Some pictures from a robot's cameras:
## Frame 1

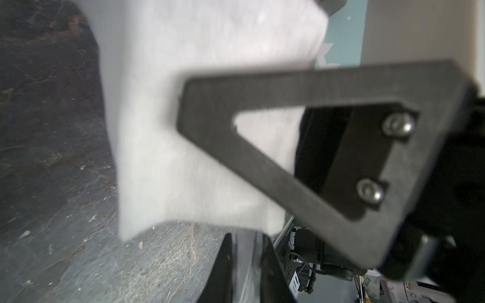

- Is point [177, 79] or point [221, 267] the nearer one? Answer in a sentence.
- Between point [177, 79] and point [221, 267], the one that comes first in depth is point [177, 79].
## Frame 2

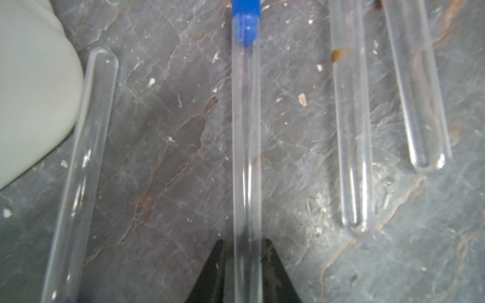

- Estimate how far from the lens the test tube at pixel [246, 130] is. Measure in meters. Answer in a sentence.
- The depth of the test tube at pixel [246, 130] is 0.101m.
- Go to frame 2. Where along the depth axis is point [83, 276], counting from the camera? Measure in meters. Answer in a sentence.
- Point [83, 276] is at a depth of 0.105m.
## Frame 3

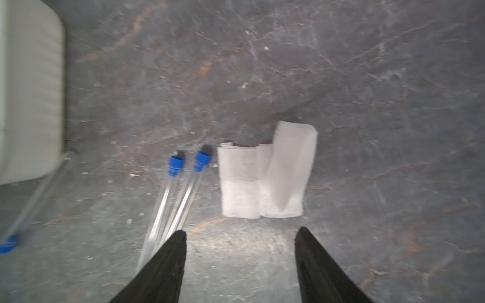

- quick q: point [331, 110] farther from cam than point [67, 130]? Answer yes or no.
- no
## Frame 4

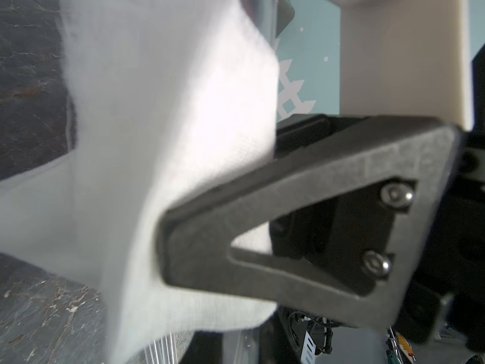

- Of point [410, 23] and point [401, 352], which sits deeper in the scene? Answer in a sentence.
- Comparing point [410, 23] with point [401, 352], the object at greater depth is point [401, 352].
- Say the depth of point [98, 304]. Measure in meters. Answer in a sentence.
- The estimated depth of point [98, 304] from the camera is 0.195m.
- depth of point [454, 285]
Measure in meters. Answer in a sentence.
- The camera is separated from point [454, 285] by 0.068m.
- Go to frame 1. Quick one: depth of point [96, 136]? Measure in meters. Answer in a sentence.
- Point [96, 136] is at a depth of 0.180m.
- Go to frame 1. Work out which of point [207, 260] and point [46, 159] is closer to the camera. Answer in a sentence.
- The nearer to the camera, of point [207, 260] and point [46, 159], is point [46, 159].
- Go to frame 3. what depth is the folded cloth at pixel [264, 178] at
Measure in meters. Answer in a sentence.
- From where the picture was taken, the folded cloth at pixel [264, 178] is about 0.194m away.
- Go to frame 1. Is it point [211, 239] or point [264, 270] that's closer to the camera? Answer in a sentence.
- Of point [211, 239] and point [264, 270], the one in front from the camera's view is point [264, 270].
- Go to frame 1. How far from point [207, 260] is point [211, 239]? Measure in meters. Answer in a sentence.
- Point [211, 239] and point [207, 260] are 0.026m apart.
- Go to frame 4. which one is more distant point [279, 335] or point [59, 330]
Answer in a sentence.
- Depth comparison of point [279, 335] and point [59, 330]: the farther is point [59, 330].
